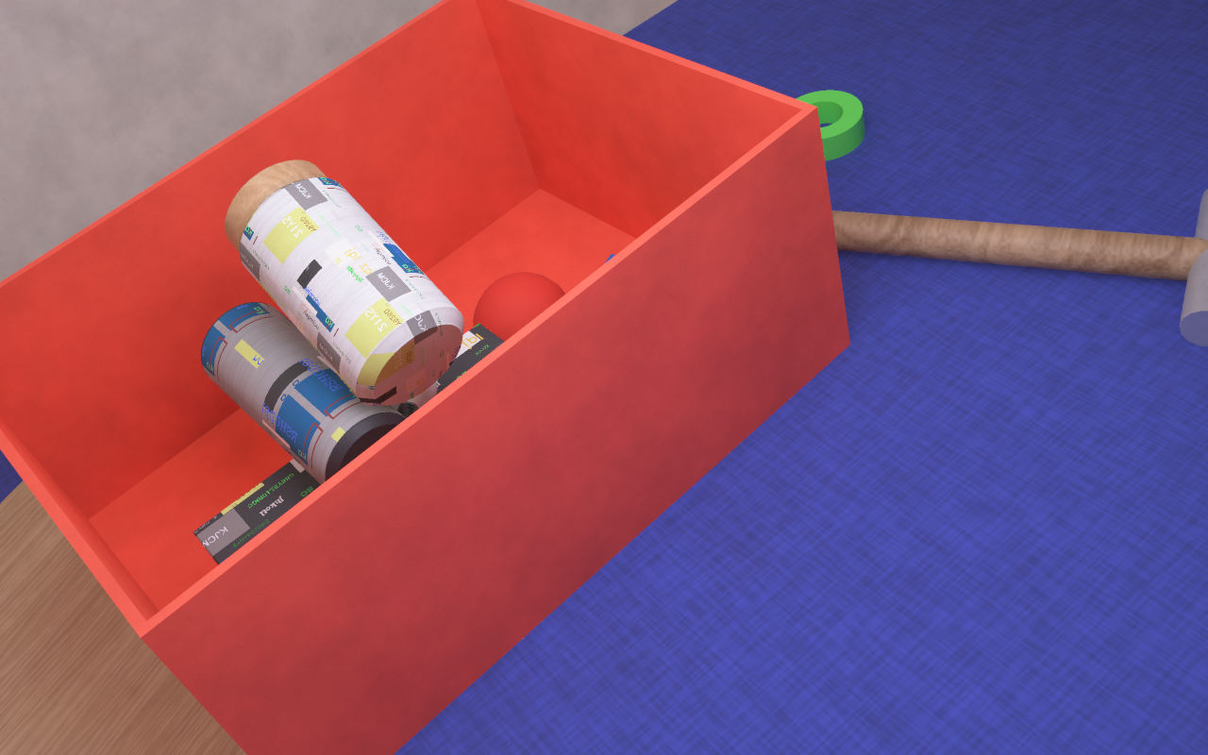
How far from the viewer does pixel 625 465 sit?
644 mm

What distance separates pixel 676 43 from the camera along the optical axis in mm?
1027

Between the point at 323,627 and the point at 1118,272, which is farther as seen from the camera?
the point at 1118,272

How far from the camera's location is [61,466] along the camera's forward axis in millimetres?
760

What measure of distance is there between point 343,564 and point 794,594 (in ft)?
0.754

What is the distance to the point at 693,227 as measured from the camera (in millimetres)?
599

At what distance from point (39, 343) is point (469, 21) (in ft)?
1.110

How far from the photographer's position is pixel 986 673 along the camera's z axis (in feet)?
1.881

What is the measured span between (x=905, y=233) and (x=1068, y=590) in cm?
25.9

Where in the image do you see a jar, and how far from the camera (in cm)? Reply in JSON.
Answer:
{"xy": [343, 283], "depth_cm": 58.8}

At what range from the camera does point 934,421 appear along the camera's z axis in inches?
26.93

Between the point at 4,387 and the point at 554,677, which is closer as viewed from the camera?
the point at 554,677

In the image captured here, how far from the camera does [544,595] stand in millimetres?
645

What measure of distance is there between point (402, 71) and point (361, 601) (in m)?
0.388

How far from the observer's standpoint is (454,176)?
34.09 inches

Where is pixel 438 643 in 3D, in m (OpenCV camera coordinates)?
(-0.081, 0.130, 0.605)

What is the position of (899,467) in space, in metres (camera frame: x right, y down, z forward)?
(0.160, 0.049, 0.668)

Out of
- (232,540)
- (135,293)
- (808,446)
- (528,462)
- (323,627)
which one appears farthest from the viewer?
(135,293)
